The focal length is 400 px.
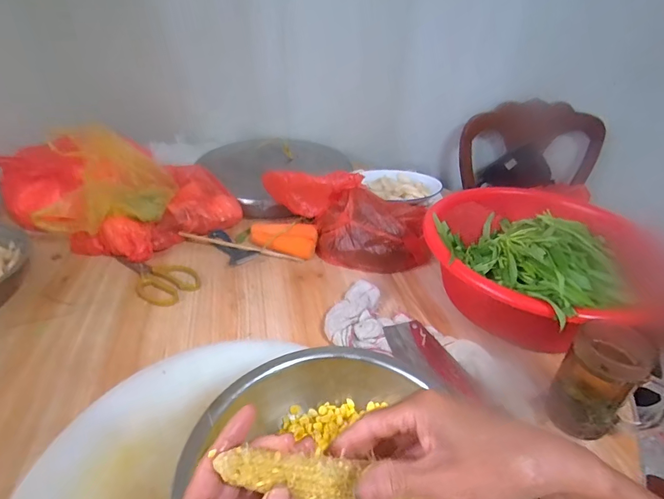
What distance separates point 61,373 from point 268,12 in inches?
39.59

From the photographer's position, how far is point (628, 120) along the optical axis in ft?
3.214

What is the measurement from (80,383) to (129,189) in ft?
1.410

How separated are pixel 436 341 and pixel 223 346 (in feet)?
1.051

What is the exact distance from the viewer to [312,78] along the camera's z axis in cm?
118.6

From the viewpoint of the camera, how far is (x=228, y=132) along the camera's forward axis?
1.253 metres

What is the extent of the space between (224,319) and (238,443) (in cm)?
40.4

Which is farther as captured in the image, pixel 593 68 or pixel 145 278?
pixel 593 68

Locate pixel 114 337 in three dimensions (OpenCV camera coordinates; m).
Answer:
(-0.343, 0.139, 0.626)

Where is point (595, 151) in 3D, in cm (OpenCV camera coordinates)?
(76.0, -28.3, 114.8)

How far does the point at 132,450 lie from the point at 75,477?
2.21 inches

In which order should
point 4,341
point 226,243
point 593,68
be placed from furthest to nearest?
point 593,68 > point 226,243 > point 4,341

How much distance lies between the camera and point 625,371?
17.16 inches

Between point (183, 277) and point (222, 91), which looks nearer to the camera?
point (183, 277)

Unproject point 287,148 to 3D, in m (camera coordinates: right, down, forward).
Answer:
(-0.120, -0.271, 1.071)

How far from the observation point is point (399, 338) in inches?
23.93

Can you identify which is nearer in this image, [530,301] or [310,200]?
[530,301]

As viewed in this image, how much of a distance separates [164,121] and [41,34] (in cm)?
33.6

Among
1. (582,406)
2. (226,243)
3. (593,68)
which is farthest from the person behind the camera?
(593,68)

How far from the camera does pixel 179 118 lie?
1.205m

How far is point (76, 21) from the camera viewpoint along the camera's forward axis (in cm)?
99.3

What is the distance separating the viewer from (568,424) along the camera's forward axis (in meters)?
0.499

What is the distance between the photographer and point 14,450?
0.476 metres
